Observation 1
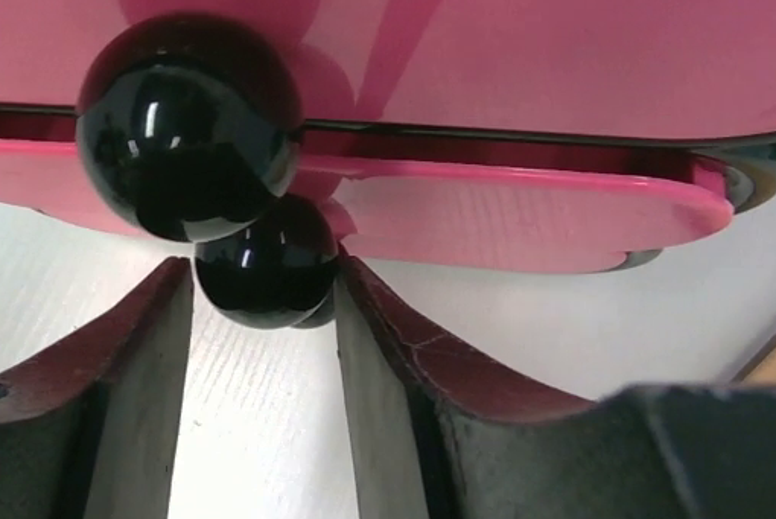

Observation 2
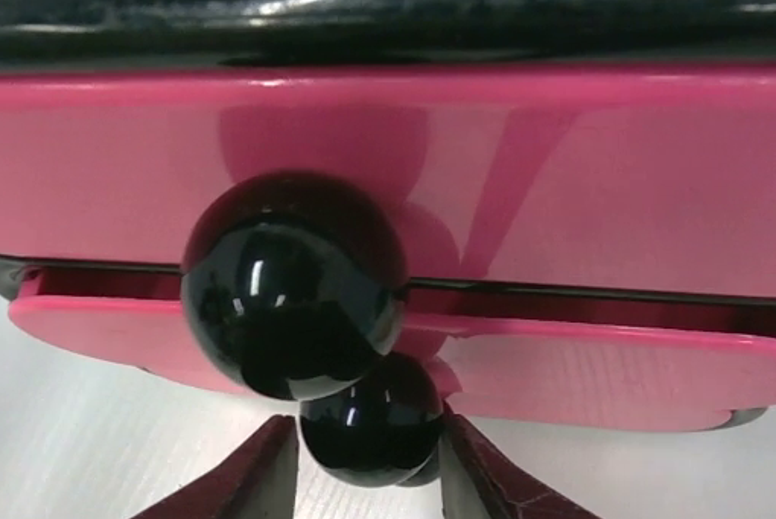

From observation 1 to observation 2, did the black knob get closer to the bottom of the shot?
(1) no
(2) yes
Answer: 2
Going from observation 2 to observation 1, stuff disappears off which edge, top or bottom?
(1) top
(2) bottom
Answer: 1
